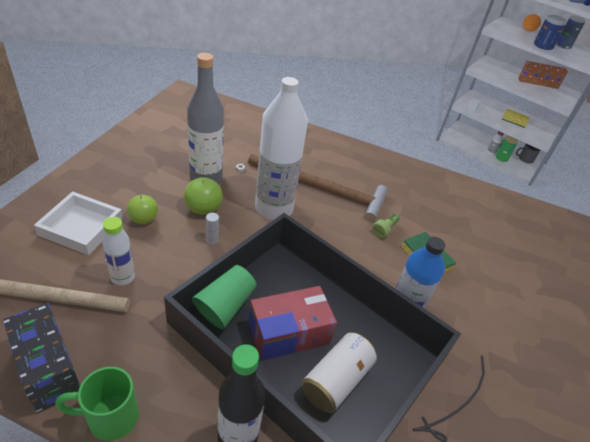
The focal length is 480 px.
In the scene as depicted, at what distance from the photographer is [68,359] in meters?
0.69

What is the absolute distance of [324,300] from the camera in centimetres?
82.9

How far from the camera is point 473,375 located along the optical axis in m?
0.84

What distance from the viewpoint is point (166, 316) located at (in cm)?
82.6

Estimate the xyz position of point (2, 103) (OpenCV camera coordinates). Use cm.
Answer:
(-107.8, -43.4, 177.2)

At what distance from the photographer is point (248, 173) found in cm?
116.3

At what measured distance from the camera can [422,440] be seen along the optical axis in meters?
0.75

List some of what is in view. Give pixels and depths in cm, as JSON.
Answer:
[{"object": "box", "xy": [40, 356], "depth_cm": 68.9}, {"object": "mug", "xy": [104, 399], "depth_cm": 72.8}, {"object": "cylinder", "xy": [212, 228], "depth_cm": 95.0}]

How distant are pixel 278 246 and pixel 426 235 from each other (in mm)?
326

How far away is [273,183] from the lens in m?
0.99

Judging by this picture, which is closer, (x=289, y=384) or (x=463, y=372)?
(x=289, y=384)

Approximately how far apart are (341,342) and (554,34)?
1.85m

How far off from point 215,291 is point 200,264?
0.15m

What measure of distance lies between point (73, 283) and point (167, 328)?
202mm

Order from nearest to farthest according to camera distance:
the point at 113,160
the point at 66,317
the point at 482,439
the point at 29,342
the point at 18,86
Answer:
the point at 29,342 → the point at 482,439 → the point at 66,317 → the point at 113,160 → the point at 18,86

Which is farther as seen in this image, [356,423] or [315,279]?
[315,279]

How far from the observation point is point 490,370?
33.48 inches

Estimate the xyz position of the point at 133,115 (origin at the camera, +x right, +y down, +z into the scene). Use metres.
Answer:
(-0.429, -0.282, 1.280)
